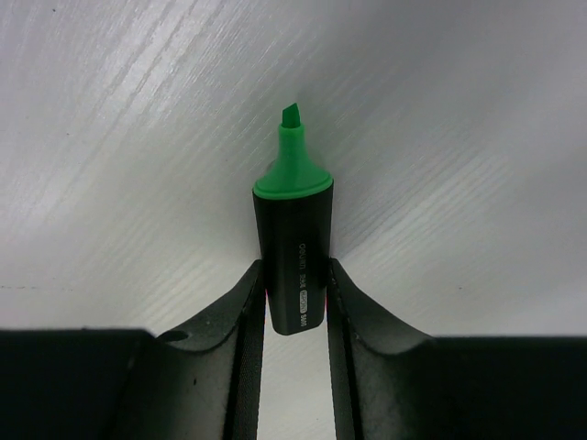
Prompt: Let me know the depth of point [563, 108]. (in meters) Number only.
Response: 0.115

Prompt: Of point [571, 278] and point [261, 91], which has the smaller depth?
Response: point [261, 91]

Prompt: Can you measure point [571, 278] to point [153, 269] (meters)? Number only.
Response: 0.185

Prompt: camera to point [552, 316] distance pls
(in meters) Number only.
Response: 0.174

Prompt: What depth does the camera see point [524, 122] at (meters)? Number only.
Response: 0.117

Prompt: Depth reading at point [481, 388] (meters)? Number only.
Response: 0.032

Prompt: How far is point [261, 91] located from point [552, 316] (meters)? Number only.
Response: 0.174

